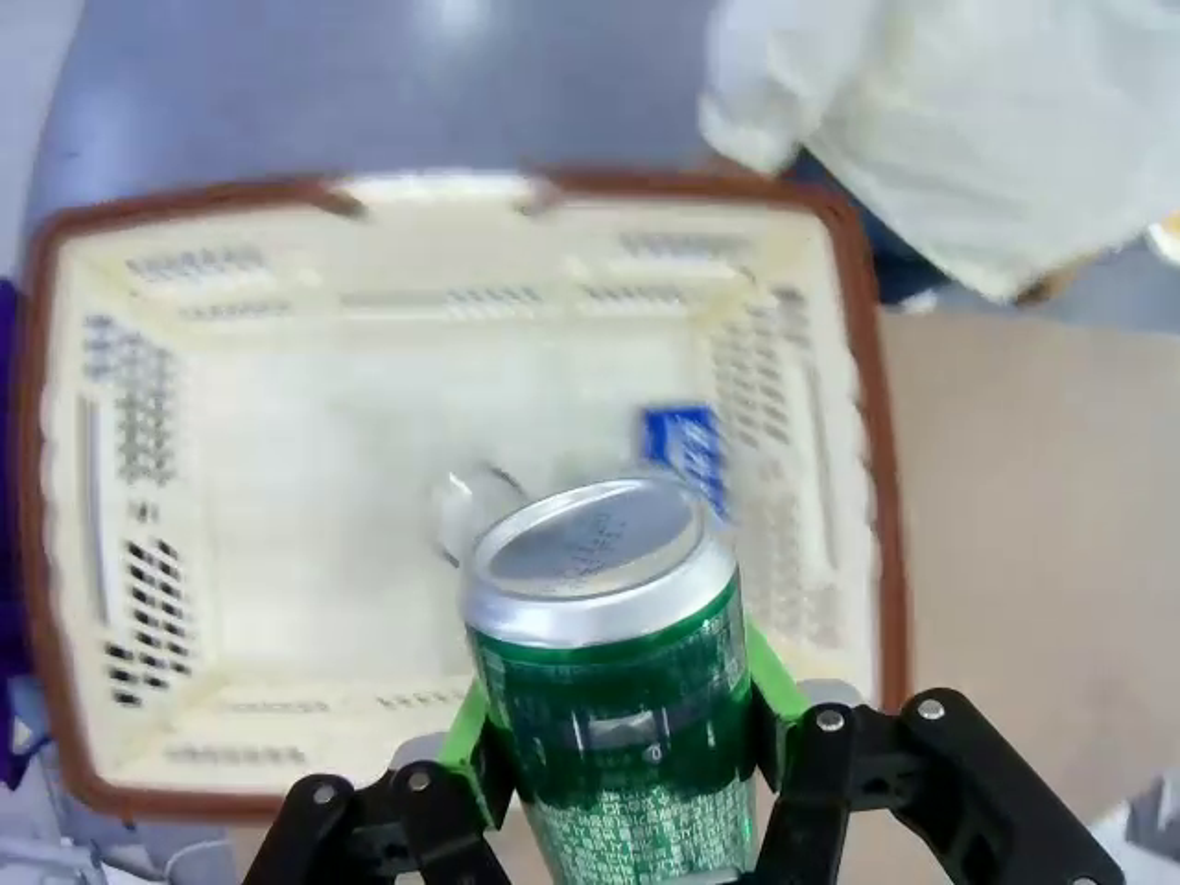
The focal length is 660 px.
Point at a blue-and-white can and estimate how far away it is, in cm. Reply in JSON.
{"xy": [681, 452], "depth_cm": 42.8}
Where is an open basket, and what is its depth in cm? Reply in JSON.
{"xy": [111, 463], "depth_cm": 26.8}
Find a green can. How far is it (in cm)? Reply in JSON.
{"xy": [609, 692], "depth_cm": 10.2}
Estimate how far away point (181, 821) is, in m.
0.212
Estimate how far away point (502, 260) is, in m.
0.330
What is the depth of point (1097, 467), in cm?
61.2
